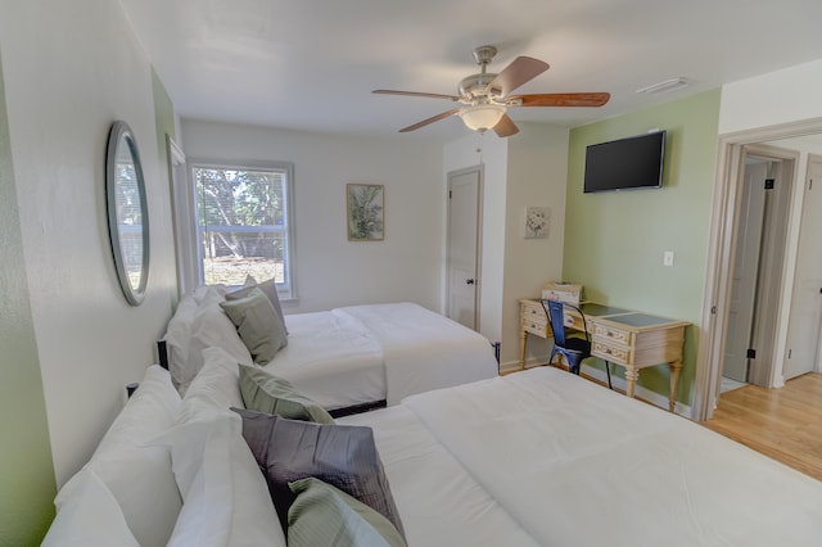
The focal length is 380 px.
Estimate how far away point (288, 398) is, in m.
1.273
